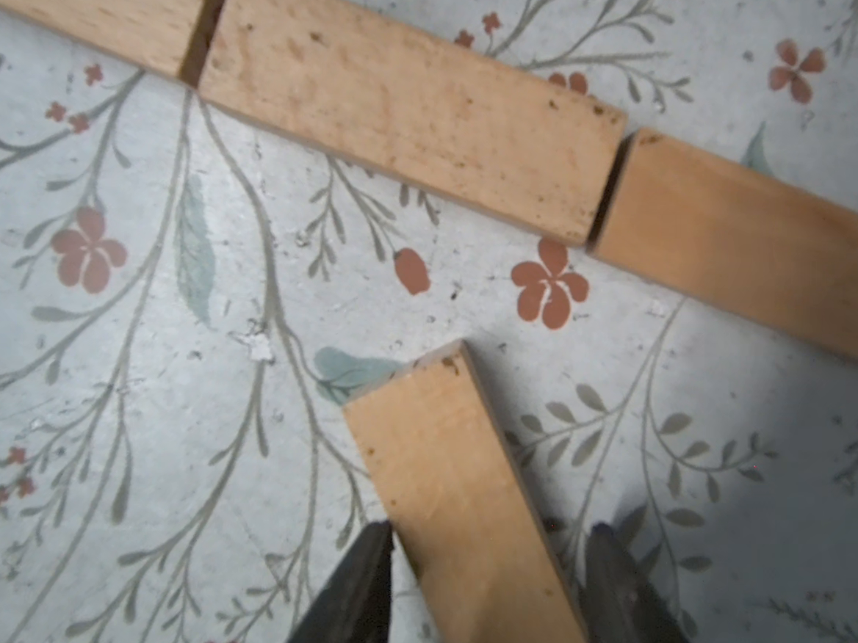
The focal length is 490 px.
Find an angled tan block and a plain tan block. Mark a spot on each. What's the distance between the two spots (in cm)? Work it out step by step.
Angled tan block: at (709, 229), depth ≈ 9.3 cm
Plain tan block: at (460, 510), depth ≈ 9.2 cm
Gap across the image ≈ 6.8 cm
Depth gap = 9.3 - 9.2 = 0.1 cm
Total distance = √(gap across the image² + depth gap²) = √(6.8² + 0.1²) = 6.8 cm
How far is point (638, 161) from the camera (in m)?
0.09
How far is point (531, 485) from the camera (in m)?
0.11
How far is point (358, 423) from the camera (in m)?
0.09
